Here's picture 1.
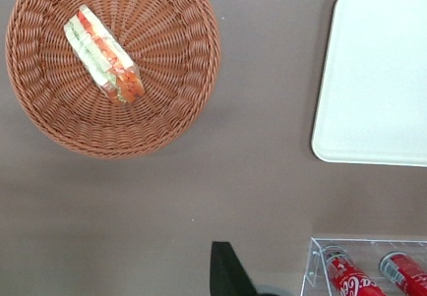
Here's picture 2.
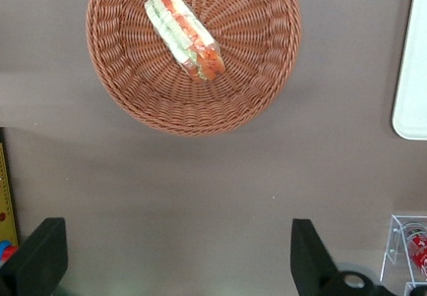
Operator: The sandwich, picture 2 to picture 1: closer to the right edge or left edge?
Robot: left edge
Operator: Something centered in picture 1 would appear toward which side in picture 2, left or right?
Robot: right
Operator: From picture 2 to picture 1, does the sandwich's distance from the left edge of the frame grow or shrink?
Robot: shrink
